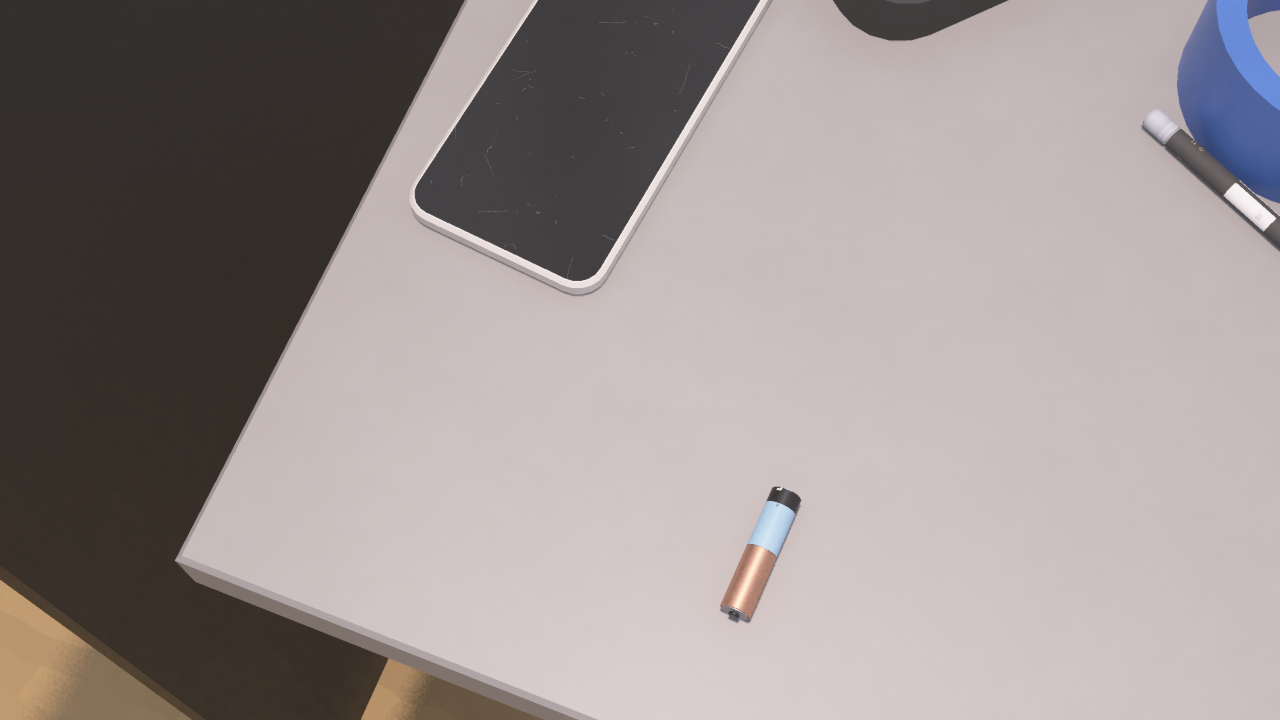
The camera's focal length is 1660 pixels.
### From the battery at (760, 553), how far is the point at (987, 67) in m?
0.210 meters

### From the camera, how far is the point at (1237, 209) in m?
0.589 meters

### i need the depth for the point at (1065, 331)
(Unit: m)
0.575 meters

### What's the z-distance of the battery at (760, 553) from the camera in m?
0.534 meters

